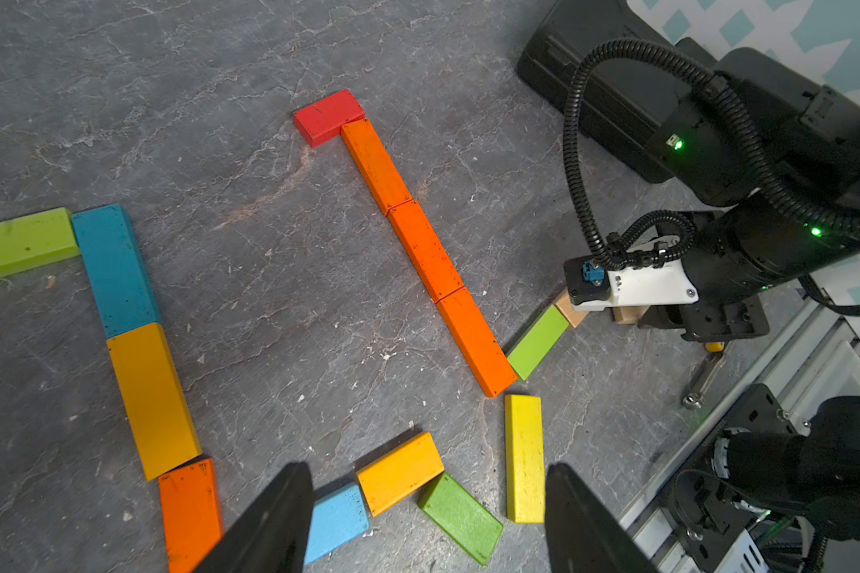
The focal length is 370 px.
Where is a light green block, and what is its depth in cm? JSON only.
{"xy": [15, 245], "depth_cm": 24.5}
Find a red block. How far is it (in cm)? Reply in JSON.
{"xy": [318, 120], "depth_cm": 34.3}
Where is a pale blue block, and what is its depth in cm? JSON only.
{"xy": [337, 526], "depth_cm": 25.0}
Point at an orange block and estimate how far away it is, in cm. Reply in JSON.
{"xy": [460, 310], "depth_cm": 32.6}
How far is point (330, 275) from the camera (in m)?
0.32
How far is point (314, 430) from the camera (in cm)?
27.6
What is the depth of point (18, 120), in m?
0.28
